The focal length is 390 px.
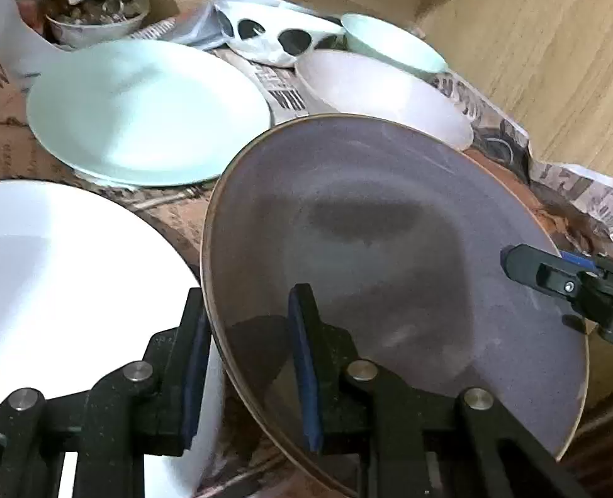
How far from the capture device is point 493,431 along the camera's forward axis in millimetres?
66

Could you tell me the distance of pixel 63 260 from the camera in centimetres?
16.4

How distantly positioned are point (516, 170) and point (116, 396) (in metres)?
0.477

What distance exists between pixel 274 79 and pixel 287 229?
249mm

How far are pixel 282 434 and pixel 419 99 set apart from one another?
12.81 inches

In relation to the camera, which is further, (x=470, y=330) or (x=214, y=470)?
(x=470, y=330)

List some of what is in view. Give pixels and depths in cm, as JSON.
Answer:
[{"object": "white plate", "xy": [1, 320], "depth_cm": 13.5}, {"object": "mint plate", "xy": [152, 113], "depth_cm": 25.9}]

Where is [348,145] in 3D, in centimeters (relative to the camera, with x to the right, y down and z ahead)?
(2.1, -4.9, 18.2)

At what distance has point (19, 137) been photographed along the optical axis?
200 millimetres

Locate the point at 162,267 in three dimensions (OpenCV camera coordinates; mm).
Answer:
(-66, 10, 171)

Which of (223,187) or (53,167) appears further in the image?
(53,167)

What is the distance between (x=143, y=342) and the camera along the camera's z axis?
0.158 m

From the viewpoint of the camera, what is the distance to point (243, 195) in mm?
142

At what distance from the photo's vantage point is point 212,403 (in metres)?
0.137

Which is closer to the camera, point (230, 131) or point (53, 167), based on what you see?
point (53, 167)

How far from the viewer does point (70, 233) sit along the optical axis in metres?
0.169

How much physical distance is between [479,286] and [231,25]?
1.031 ft

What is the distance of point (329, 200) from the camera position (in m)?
0.173
